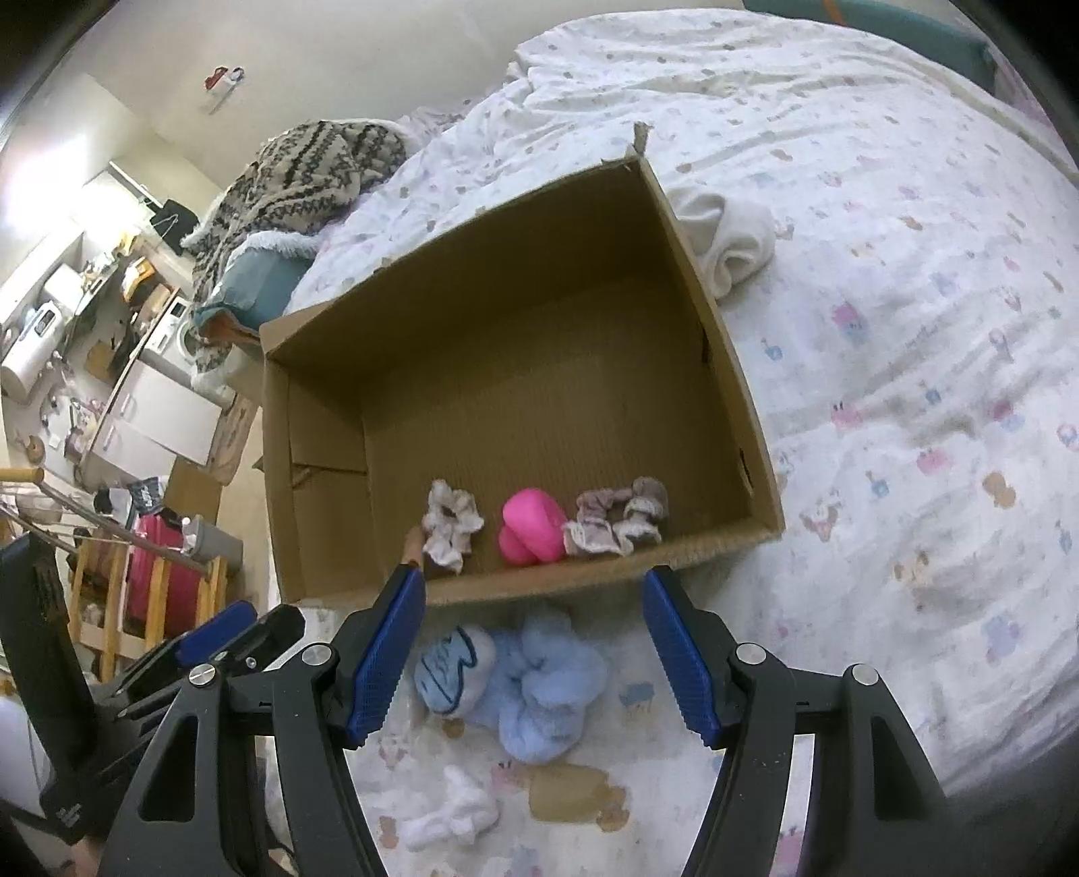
The white scrunchie is fixed. To meet it, should the light blue plush go farther from the camera or closer to the camera? Reply with one of those two words. farther
Judging by the image, which way, down or up, should the light blue plush go to reach the pink squishy toy? up
For moving the white scrunchie to the light blue plush, state the direction in the image: up or down. down
